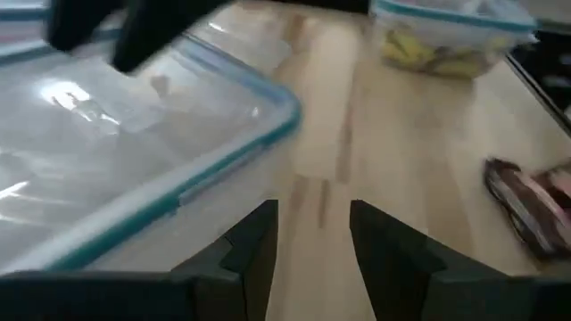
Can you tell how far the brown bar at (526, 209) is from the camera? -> Around 19.8 cm.
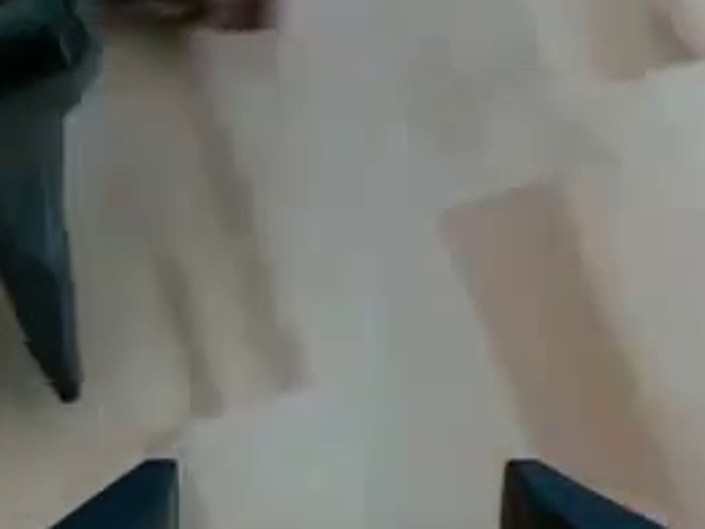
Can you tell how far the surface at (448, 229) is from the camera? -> Around 22.7 cm.
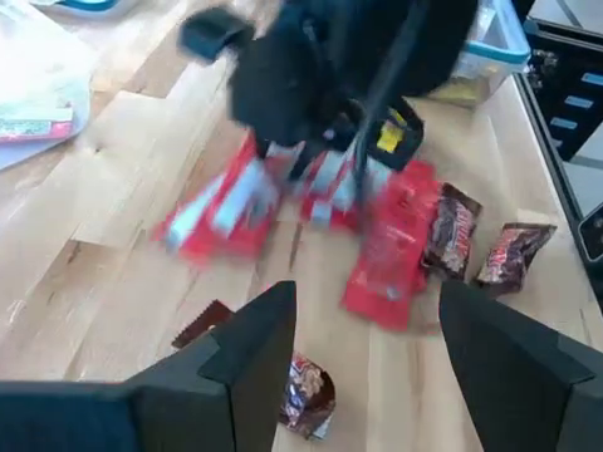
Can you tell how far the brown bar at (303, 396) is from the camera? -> Around 22.2 cm.
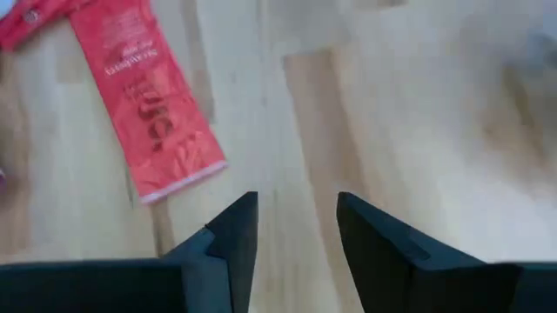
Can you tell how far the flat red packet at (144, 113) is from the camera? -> Around 15.7 cm.
